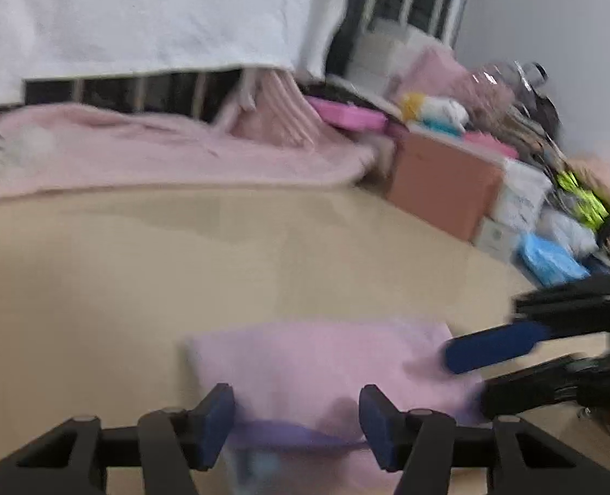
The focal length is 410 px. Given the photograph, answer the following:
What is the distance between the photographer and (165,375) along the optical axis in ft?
0.683

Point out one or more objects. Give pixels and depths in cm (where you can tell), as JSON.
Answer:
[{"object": "pink cloth", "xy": [325, 367]}, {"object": "pink blanket", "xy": [167, 150], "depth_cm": 63.0}]

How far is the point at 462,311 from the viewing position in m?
0.369

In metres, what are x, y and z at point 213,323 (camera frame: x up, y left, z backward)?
(-0.050, 0.061, -0.264)

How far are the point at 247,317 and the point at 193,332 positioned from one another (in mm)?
45

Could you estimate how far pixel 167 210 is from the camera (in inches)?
17.17

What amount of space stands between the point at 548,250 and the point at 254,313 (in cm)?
49.8

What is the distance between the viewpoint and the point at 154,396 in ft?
0.630

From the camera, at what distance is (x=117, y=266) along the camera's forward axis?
1.001ft

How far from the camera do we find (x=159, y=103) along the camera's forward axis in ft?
2.568

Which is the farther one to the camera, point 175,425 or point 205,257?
point 205,257

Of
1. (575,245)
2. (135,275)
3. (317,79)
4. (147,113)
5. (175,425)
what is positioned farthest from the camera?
(317,79)

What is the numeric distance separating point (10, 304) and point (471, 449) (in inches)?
11.06

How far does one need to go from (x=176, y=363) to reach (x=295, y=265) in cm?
17.8

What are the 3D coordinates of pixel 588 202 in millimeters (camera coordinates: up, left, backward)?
(108, -555, -661)

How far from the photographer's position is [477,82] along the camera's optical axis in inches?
26.25

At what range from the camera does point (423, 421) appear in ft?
0.304

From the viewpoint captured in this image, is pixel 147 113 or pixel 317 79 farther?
pixel 317 79
